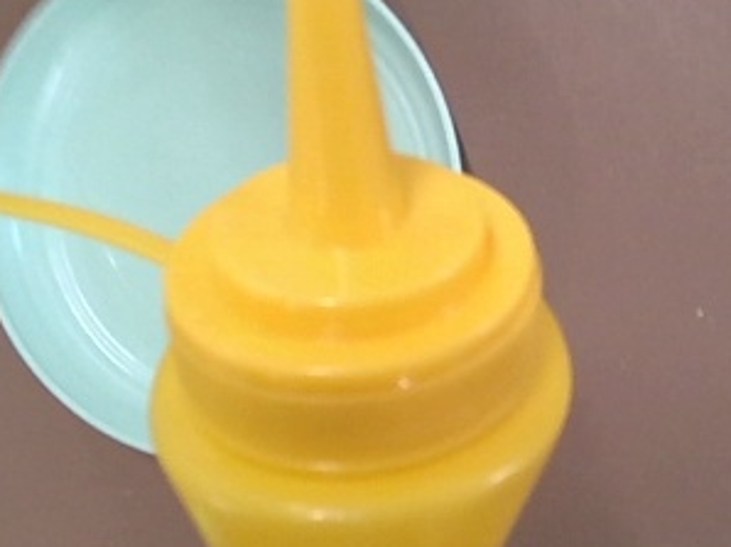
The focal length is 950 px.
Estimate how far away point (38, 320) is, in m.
0.377
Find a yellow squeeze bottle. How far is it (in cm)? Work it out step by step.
Pixel: (347, 432)
Endpoints: (165, 474), (542, 291)
Span in the image = √((542 - 165)² + (474 - 291)²) = 419 px
Actual span ≈ 4.2 cm
Depth = focal length · actual span / span in the image = 950 · 4.2 / 419 = 9.5 cm
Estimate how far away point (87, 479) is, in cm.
40.0
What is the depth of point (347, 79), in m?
0.087
